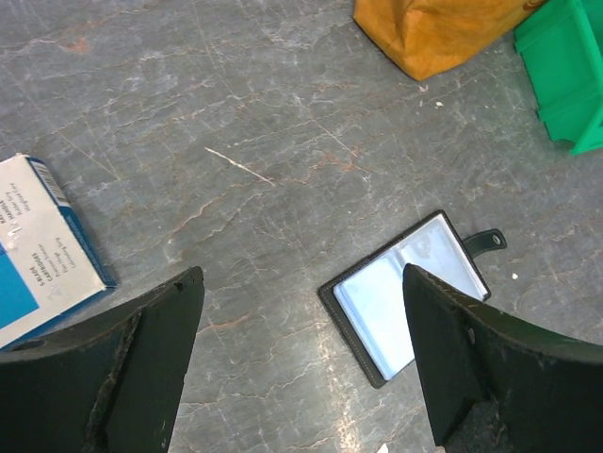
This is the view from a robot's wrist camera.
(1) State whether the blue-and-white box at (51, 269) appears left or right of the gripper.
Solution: Left.
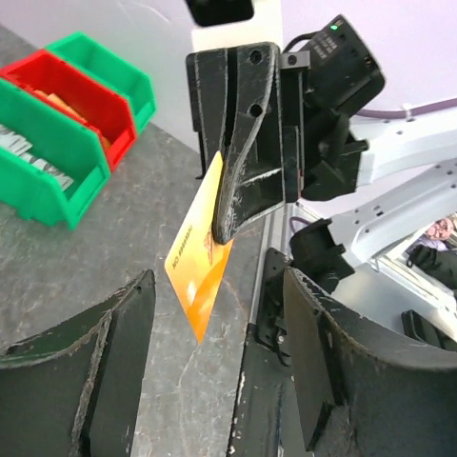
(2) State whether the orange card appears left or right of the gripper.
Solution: Left.
